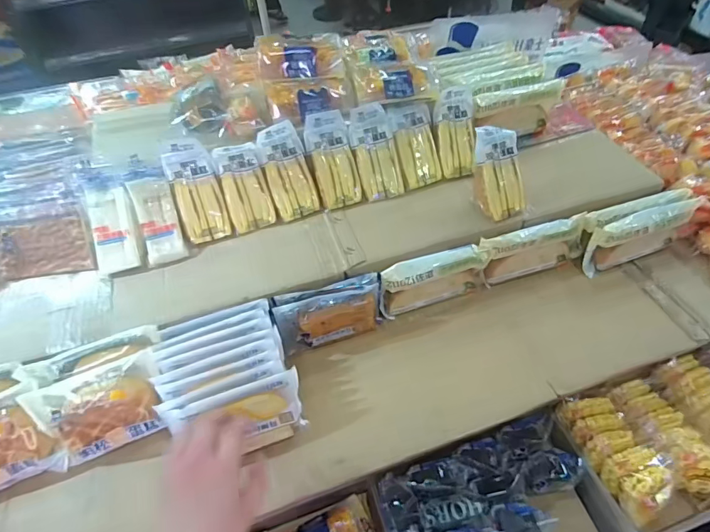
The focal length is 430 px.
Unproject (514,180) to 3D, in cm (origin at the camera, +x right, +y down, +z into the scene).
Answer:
(24.0, -12.9, 64.3)

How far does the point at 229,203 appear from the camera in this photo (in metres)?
0.655

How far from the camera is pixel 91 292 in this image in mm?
610

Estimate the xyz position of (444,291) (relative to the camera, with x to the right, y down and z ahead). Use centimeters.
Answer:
(13.7, 3.9, 66.3)

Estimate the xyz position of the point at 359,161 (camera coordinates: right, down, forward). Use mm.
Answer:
(7, -165, 679)

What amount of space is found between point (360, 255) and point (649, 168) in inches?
21.51

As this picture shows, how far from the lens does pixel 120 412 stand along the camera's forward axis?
553 mm

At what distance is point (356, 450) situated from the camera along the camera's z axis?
554mm

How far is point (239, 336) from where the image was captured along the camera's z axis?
560 millimetres

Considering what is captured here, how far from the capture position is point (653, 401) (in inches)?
26.19

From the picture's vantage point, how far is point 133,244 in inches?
24.60

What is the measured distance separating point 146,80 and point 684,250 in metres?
1.023

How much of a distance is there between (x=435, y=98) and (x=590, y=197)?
300 mm

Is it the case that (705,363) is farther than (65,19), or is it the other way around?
(65,19)

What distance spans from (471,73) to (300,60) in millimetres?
323

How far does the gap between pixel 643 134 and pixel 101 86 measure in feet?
3.463

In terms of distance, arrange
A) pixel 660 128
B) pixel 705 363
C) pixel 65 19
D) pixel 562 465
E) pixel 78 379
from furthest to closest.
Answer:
pixel 65 19 > pixel 660 128 > pixel 705 363 > pixel 562 465 > pixel 78 379

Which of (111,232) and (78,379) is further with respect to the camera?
(111,232)

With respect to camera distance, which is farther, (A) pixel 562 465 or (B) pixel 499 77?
(B) pixel 499 77

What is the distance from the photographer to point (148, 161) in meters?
0.616

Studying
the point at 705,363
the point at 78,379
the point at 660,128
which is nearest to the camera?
the point at 78,379

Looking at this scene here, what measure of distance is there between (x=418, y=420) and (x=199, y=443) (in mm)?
297

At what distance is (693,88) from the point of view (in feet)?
2.809
